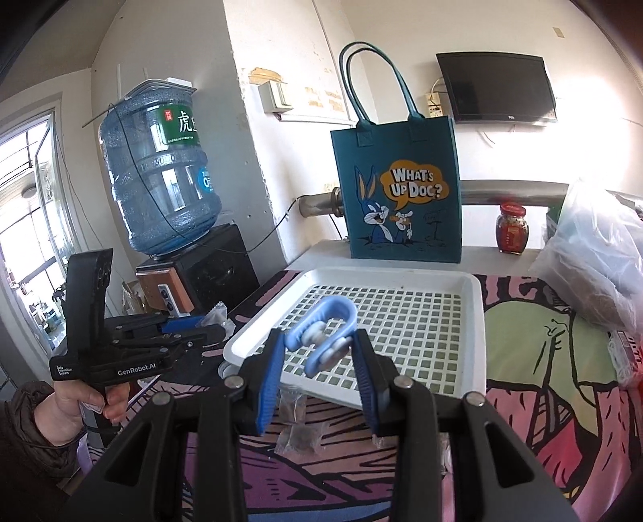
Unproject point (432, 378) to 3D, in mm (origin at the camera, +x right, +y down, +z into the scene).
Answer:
(121, 114, 225)

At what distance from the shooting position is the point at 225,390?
70mm

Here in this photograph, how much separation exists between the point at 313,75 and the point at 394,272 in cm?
80.6

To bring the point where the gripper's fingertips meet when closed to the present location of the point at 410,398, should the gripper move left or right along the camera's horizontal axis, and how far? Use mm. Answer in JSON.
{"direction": "right", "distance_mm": 28}

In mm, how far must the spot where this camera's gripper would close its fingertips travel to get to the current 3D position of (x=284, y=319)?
270

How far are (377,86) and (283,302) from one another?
61.58 inches

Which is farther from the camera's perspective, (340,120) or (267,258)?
(340,120)

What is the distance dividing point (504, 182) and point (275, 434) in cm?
63.4

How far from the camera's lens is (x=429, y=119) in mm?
362

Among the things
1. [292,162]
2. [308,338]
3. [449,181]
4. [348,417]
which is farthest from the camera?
[292,162]

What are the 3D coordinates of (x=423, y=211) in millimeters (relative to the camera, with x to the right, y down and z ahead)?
(213, -121, 458)

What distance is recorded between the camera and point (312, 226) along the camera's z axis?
73.9 centimetres

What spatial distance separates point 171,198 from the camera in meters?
0.432

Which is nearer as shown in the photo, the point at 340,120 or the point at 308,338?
the point at 308,338

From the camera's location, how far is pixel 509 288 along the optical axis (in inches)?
12.47

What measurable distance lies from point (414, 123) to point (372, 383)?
47.5 centimetres

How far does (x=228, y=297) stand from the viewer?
56.8cm

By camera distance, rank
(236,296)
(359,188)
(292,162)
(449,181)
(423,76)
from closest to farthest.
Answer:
(449,181)
(359,188)
(236,296)
(292,162)
(423,76)

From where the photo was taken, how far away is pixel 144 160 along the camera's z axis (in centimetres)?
37.4

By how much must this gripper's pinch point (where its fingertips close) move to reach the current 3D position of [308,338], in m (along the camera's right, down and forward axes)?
(-0.006, -0.003, -0.008)

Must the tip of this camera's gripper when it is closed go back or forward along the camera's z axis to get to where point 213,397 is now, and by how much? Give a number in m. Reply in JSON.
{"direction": "back", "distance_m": 0.064}

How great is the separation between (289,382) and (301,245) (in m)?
0.497

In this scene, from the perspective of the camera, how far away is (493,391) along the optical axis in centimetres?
19.0

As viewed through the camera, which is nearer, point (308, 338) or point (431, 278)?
point (308, 338)

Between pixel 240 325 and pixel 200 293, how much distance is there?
0.495 ft

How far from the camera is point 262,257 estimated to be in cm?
66.6

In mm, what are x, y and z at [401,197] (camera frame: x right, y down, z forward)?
(170, -151, 473)
